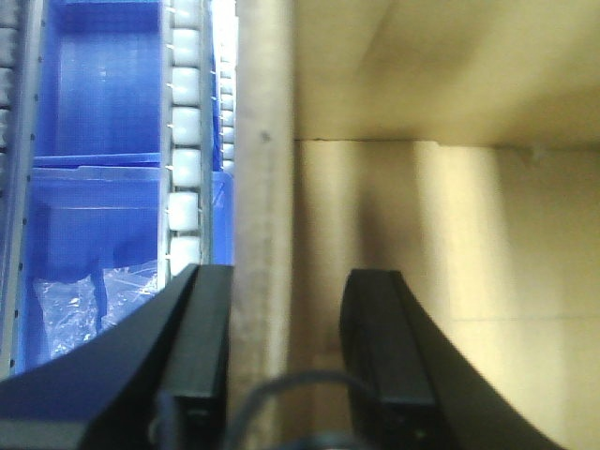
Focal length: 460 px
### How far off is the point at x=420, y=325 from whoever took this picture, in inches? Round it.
4 in

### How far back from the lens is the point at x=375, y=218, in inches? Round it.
12 in

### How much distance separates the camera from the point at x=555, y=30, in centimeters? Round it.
15 cm

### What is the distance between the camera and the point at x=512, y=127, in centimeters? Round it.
29 cm

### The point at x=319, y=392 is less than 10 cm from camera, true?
no

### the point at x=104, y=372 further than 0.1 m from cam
no

